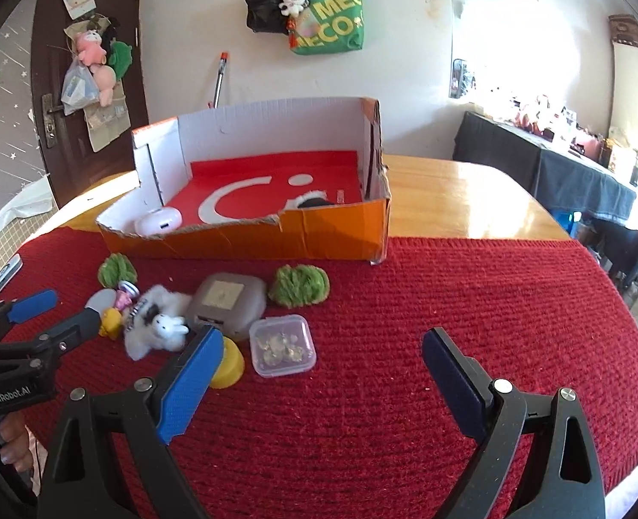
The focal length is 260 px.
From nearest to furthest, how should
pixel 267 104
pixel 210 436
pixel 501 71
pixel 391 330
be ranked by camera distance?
pixel 210 436 < pixel 391 330 < pixel 267 104 < pixel 501 71

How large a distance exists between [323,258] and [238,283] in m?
0.069

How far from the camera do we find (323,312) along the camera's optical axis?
0.172m

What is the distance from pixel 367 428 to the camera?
111 millimetres

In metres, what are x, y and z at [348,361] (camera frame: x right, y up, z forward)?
(0.017, -0.058, 0.143)

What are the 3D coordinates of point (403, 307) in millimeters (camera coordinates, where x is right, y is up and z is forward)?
(58, -33, 172)

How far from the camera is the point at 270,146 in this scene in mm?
329

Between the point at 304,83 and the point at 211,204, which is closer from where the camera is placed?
the point at 211,204

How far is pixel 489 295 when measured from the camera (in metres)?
0.173

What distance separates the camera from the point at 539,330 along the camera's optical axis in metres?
0.137

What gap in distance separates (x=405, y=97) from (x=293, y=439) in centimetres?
122.6

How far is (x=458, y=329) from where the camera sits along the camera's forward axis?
0.153 m

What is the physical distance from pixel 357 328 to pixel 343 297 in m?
0.028

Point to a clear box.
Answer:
(282, 346)

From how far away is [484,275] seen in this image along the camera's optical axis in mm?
190

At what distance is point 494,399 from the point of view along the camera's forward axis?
0.198 feet

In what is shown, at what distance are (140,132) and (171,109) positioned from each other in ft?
3.462

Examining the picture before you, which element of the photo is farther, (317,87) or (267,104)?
(317,87)
